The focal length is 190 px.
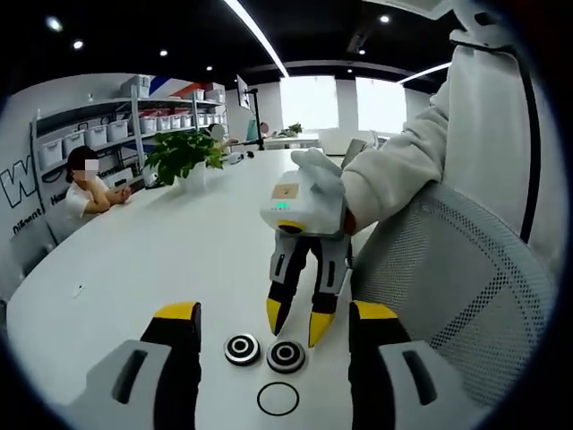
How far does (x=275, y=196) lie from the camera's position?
16.4cm

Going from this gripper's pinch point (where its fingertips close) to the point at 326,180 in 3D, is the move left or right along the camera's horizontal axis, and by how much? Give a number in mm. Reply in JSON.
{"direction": "right", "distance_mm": 32}

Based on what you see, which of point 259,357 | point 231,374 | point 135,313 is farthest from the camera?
point 135,313

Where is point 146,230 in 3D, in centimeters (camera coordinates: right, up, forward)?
(-43.5, -3.8, 49.1)

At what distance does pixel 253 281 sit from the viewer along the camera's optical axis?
11.95 inches

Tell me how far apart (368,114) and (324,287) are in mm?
6000

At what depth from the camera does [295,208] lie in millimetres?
150

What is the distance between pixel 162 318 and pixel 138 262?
39.3 cm

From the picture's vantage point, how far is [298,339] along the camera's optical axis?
203 mm

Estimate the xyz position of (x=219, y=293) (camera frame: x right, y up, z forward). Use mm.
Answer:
(-102, -121, 279)

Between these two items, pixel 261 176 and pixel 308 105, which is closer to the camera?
pixel 261 176

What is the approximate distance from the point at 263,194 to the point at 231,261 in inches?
14.16

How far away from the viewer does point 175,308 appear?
0.089 metres

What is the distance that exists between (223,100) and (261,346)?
509.5cm

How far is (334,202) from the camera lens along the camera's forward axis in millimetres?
168

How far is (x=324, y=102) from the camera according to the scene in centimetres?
469.8

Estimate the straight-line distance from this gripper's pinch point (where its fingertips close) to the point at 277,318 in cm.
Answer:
10.6

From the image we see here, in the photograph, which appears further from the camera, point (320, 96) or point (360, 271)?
point (320, 96)

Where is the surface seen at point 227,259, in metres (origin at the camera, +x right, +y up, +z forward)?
(-0.109, -0.081, 0.360)

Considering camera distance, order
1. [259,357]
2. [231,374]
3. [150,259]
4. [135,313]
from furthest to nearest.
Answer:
[150,259] > [135,313] > [259,357] > [231,374]

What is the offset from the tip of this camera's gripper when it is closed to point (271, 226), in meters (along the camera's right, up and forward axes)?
(-0.014, 0.052, 0.062)

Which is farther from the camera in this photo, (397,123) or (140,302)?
(397,123)

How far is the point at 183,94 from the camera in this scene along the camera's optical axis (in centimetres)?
288.3

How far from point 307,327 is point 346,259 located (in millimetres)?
111

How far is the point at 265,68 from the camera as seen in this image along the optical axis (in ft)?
12.846

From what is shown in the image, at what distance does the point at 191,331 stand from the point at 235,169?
1151mm

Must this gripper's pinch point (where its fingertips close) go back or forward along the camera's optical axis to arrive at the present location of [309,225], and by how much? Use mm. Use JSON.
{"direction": "forward", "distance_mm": 47}
